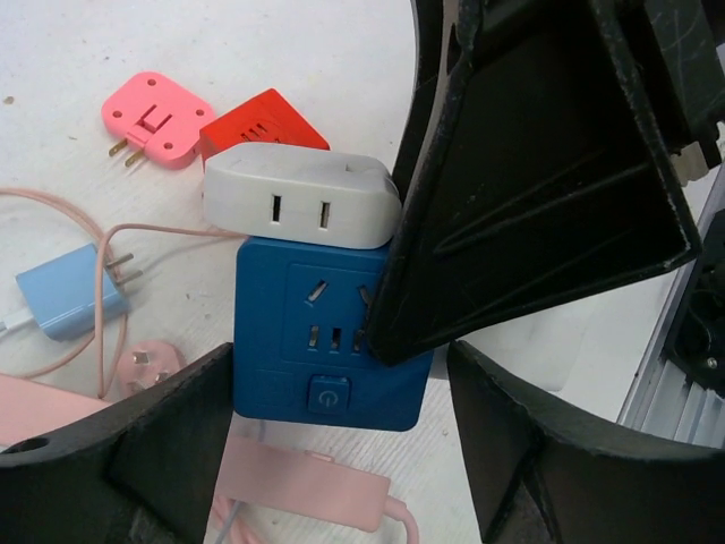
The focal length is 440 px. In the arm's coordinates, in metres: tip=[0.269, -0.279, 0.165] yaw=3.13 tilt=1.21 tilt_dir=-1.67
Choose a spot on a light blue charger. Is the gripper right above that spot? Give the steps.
Light blue charger: pixel (68, 304)
Where the gripper would land: (345, 348)
Offset right in the image: about -0.130 m
Offset up in the image: about 0.039 m
Image right, in the arm's axes = (cos(yaw), sin(yaw)) = (cos(3.13), sin(3.13)) = (-1.000, 0.012)
Image up, in the arm's axes = (-sin(yaw), cos(yaw)) = (-0.012, -1.000)
Move = offset right * image right + offset up * image up = -0.130 * (-1.000, 0.012) + 0.039 * (-0.012, -1.000) = (0.130, -0.041) m
New position = tip + move = (0.269, -0.279) + (0.130, -0.041) = (0.399, -0.320) m
Distance to move = sqrt(0.130^2 + (-0.041)^2) = 0.136 m
Lined up (within 0.02 m)? 0.136 >= 0.02, so no
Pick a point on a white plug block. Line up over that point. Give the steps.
White plug block: pixel (296, 197)
Where the gripper would land: (345, 348)
Offset right in the image: about -0.022 m
Offset up in the image: about 0.029 m
Image right, in the arm's axes = (cos(yaw), sin(yaw)) = (cos(3.13), sin(3.13)) = (-1.000, 0.012)
Image up, in the arm's axes = (-sin(yaw), cos(yaw)) = (-0.012, -1.000)
Move = offset right * image right + offset up * image up = -0.022 * (-1.000, 0.012) + 0.029 * (-0.012, -1.000) = (0.022, -0.029) m
New position = tip + move = (0.269, -0.279) + (0.022, -0.029) = (0.291, -0.308) m
Distance to move = sqrt(0.022^2 + (-0.029)^2) = 0.036 m
Lined up before moving (within 0.02 m)? 0.036 >= 0.02, so no
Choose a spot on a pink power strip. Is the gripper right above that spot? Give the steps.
Pink power strip: pixel (300, 481)
Where the gripper would land: (345, 348)
Offset right in the image: about -0.001 m
Offset up in the image: about -0.048 m
Image right, in the arm's axes = (cos(yaw), sin(yaw)) = (cos(3.13), sin(3.13)) = (-1.000, 0.012)
Image up, in the arm's axes = (-sin(yaw), cos(yaw)) = (-0.012, -1.000)
Move = offset right * image right + offset up * image up = -0.001 * (-1.000, 0.012) + (-0.048) * (-0.012, -1.000) = (0.002, 0.048) m
New position = tip + move = (0.269, -0.279) + (0.002, 0.048) = (0.271, -0.231) m
Distance to move = sqrt(0.002^2 + 0.048^2) = 0.048 m
Lined up (within 0.02 m)? 0.048 >= 0.02, so no
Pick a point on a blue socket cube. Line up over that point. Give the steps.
Blue socket cube: pixel (323, 339)
Where the gripper would land: (345, 348)
Offset right in the image: about -0.010 m
Offset up in the image: about -0.002 m
Image right, in the arm's axes = (cos(yaw), sin(yaw)) = (cos(3.13), sin(3.13)) = (-1.000, 0.012)
Image up, in the arm's axes = (-sin(yaw), cos(yaw)) = (-0.012, -1.000)
Move = offset right * image right + offset up * image up = -0.010 * (-1.000, 0.012) + (-0.002) * (-0.012, -1.000) = (0.010, 0.002) m
New position = tip + move = (0.269, -0.279) + (0.010, 0.002) = (0.279, -0.277) m
Distance to move = sqrt(0.010^2 + 0.002^2) = 0.010 m
Lined up before moving (within 0.02 m)? 0.010 < 0.02, so yes
